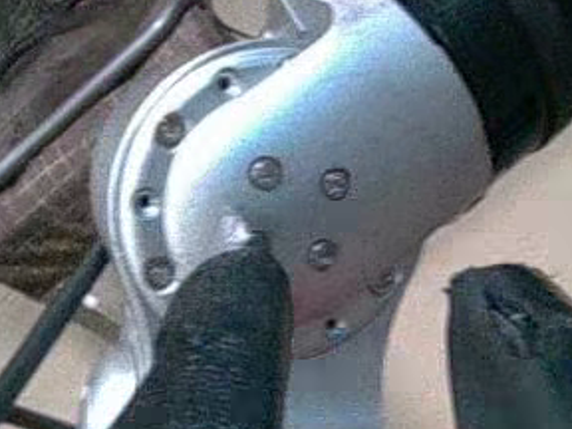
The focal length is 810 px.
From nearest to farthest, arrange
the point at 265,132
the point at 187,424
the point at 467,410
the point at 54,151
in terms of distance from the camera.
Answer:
the point at 187,424 → the point at 467,410 → the point at 265,132 → the point at 54,151

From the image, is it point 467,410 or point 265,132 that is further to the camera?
point 265,132

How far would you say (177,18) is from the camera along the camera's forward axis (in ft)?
2.988

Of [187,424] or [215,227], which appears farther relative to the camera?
[215,227]

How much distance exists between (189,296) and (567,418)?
0.135ft

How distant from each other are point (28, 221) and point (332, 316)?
0.851m

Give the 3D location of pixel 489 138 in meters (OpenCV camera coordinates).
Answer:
(0.041, -0.015, 0.162)

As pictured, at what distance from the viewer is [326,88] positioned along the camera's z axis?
14.9 centimetres

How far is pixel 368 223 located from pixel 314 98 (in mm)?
27

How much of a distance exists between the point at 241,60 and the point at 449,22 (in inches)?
1.60

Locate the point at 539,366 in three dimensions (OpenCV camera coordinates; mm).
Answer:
(24, 14, 74)

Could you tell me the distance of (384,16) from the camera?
0.154 metres

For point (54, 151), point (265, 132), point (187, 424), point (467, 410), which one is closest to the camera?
point (187, 424)

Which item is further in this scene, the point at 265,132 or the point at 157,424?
the point at 265,132

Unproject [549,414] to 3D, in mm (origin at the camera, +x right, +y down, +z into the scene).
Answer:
(23, 18, 69)

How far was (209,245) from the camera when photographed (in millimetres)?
149

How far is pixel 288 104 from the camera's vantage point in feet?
0.486

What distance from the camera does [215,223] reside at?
0.487 feet

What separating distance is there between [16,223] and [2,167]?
0.068 meters

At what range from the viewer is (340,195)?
0.154 m

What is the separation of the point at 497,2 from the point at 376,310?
69 millimetres

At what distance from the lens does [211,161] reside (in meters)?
0.147

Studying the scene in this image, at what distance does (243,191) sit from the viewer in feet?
0.485
